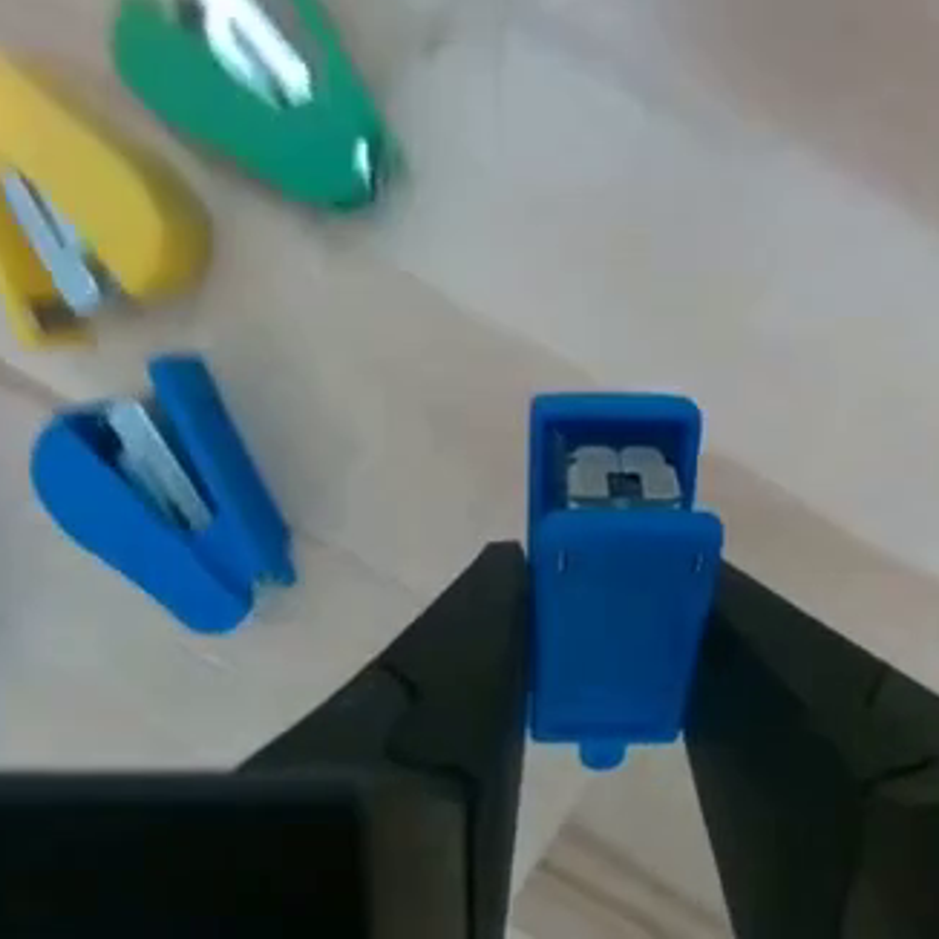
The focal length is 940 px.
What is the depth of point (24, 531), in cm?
15.1
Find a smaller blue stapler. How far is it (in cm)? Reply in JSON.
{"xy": [151, 491], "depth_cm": 13.4}
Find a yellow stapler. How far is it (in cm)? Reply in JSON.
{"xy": [87, 223], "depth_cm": 12.6}
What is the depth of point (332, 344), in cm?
14.3
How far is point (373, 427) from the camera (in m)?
0.145
